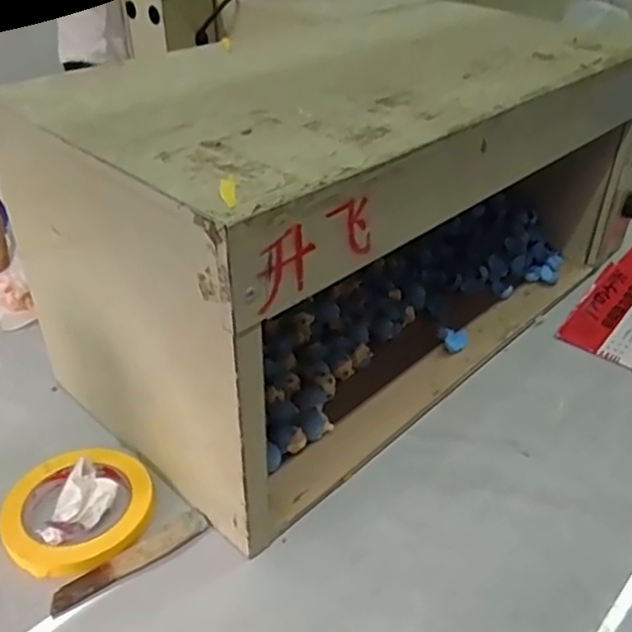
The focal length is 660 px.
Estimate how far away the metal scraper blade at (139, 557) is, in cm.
48.9
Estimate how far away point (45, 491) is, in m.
0.505
